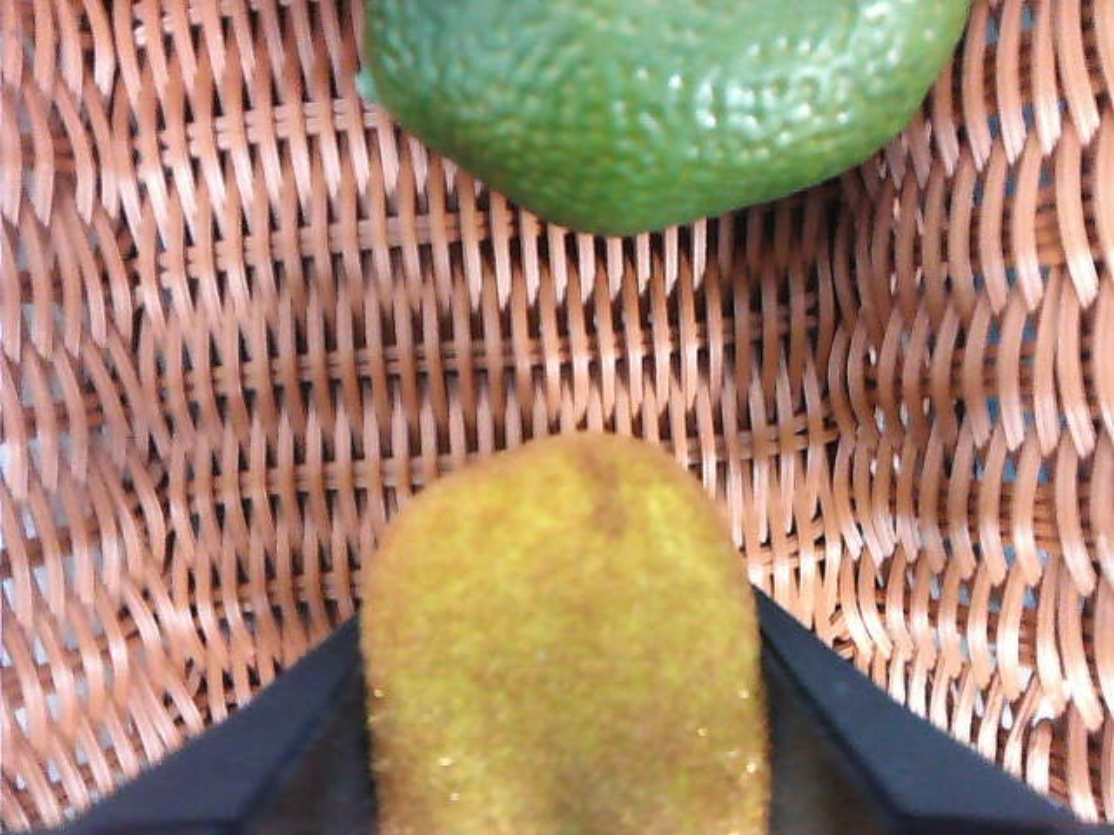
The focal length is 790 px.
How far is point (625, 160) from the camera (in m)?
0.107
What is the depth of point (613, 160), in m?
0.107
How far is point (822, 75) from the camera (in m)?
0.100
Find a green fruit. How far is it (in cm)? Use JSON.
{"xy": [660, 86], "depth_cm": 10.0}
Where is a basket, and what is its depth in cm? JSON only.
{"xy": [523, 348], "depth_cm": 15.1}
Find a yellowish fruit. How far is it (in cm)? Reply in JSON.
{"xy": [557, 644], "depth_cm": 8.6}
